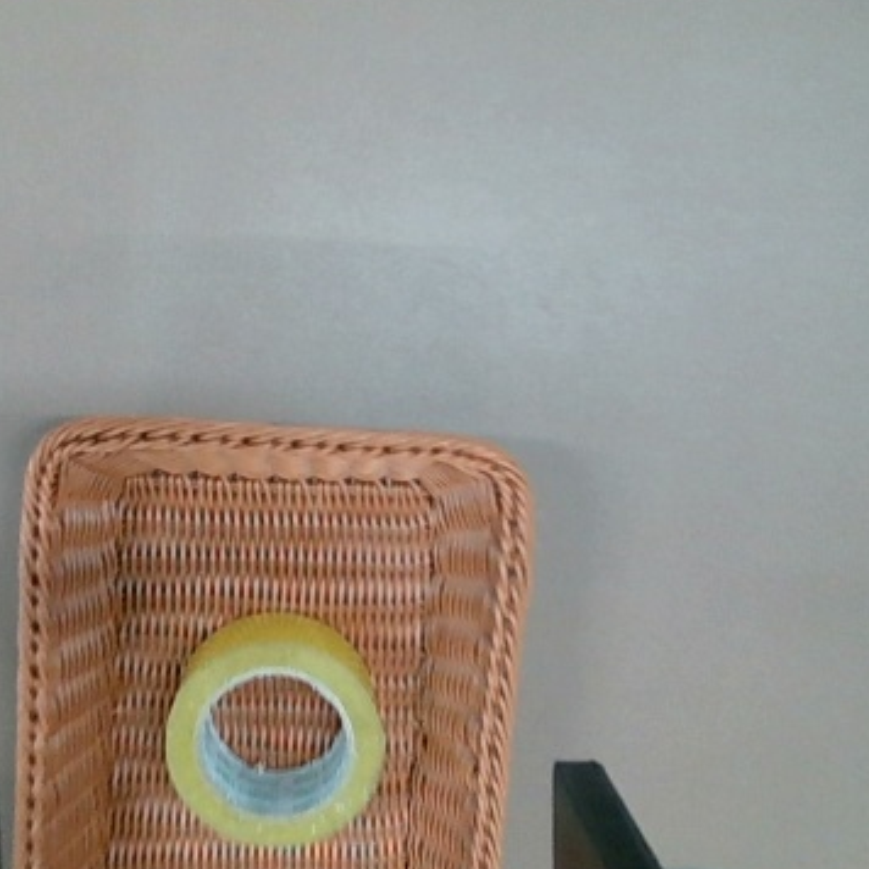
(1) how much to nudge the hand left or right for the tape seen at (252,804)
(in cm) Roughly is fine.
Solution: left by 3
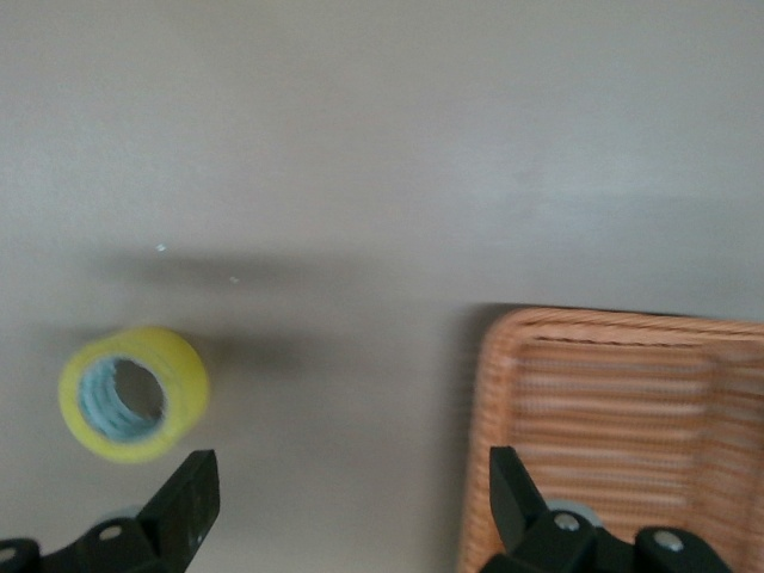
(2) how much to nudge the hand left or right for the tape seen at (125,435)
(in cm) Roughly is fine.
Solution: left by 20
